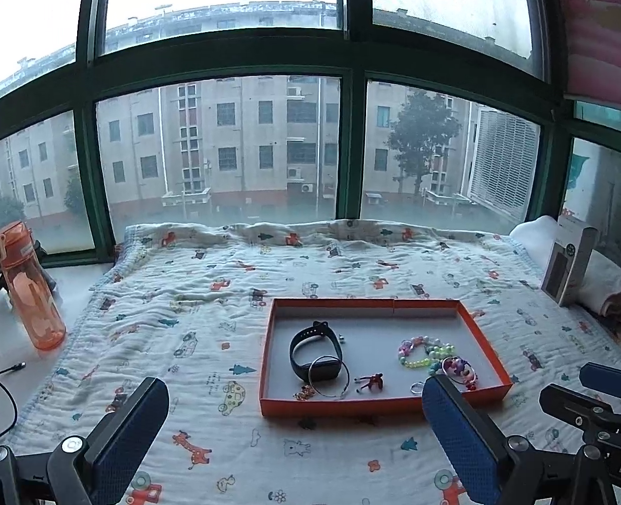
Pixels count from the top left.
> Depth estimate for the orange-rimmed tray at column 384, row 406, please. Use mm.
287mm
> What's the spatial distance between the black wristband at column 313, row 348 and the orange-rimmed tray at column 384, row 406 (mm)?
136mm
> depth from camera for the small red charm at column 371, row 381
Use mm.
329mm
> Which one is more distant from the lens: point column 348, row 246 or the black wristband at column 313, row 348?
point column 348, row 246
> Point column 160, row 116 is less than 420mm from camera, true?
no
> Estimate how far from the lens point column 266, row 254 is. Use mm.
640mm
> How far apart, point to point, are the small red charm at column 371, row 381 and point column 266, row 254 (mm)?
380mm
